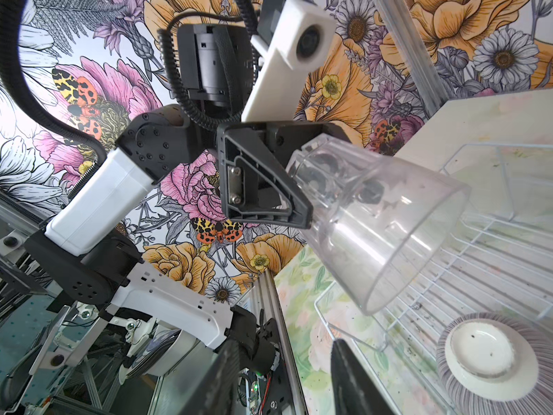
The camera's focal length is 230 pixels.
How far into the scene is the spot at pixel (454,372), counting from the camera? Use inches. Reply in plain English.

In this image, the depth of the spot at pixel (454,372) is roughly 8.5 in.

For the spot at pixel (418,386) and the spot at pixel (294,104), how much farther from the camera is the first? Use inches. Reply in plain English.

In this image, the spot at pixel (418,386) is behind the spot at pixel (294,104) by roughly 3.2 in.

how far away is the spot at pixel (258,220) from the camera in this shot
Use inches. Reply in plain English.

Judging by eye, the spot at pixel (258,220) is 6.5 in from the camera.

What distance is the spot at pixel (538,296) from the camera at? Use inches. Reply in plain English.

The spot at pixel (538,296) sits 10.2 in from the camera.

What's the as-the-crow-flies distance from the spot at pixel (258,220) to the spot at pixel (441,42)? Use inches. Reply in plain English.

The real-world distance between the spot at pixel (258,220) and the spot at pixel (441,42) is approximately 28.5 in.

Is the spot at pixel (465,31) out past 9 in from the camera?

yes

